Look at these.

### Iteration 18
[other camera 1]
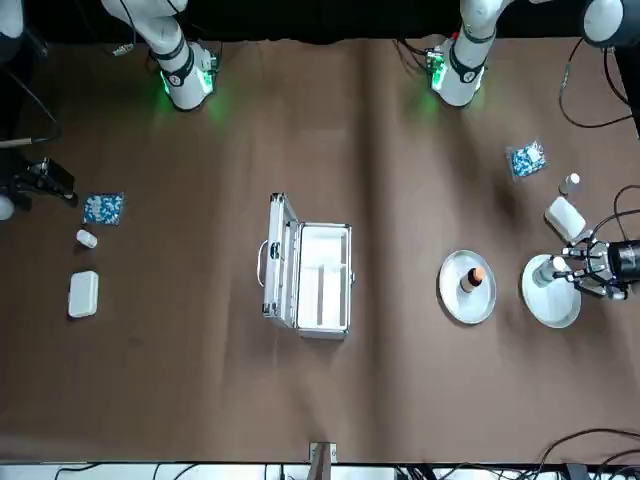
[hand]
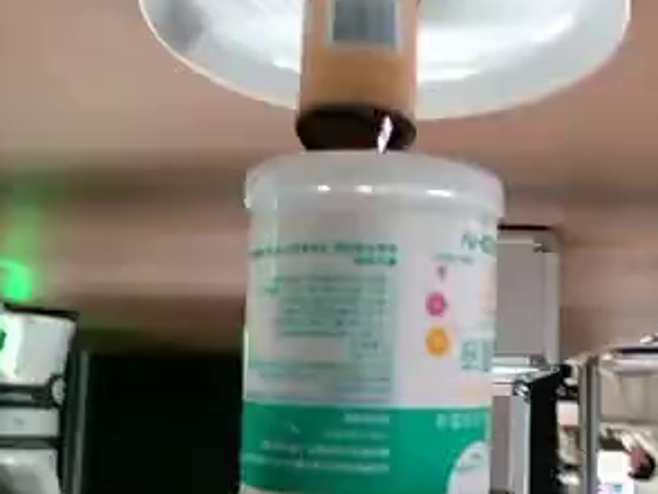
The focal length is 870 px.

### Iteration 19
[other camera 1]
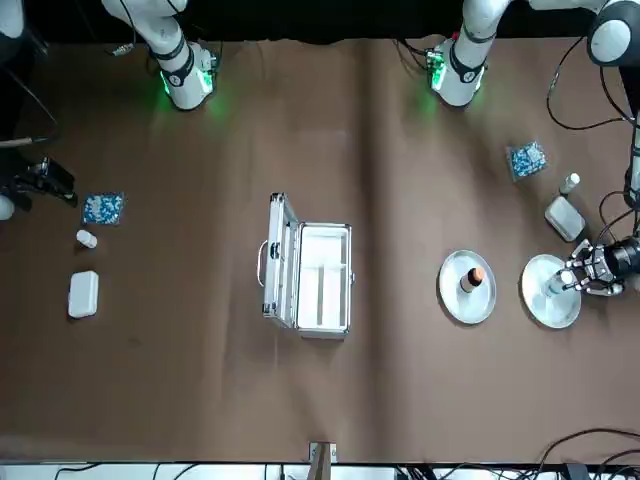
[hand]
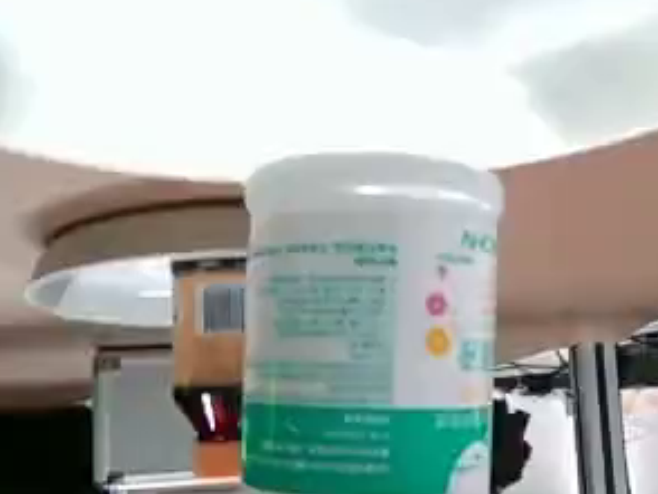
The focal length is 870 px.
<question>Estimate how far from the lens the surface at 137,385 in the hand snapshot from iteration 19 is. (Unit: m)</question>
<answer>I'd estimate 0.762 m.</answer>
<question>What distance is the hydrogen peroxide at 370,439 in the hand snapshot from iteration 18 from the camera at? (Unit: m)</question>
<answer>I'd say 0.128 m.</answer>
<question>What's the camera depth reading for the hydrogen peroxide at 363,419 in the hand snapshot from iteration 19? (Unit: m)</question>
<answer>The hydrogen peroxide at 363,419 in the hand snapshot from iteration 19 sits about 0.129 m away.</answer>
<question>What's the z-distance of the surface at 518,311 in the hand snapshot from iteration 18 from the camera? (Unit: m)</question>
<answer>Close to 0.701 m.</answer>
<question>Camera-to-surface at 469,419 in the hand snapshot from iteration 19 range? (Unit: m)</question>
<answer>Roughly 0.134 m.</answer>
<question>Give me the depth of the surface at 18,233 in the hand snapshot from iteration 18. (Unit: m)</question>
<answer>The surface at 18,233 in the hand snapshot from iteration 18 sits about 0.820 m away.</answer>
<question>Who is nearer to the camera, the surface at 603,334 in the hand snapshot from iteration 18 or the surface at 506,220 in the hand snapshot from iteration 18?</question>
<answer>That would be the surface at 506,220 in the hand snapshot from iteration 18.</answer>
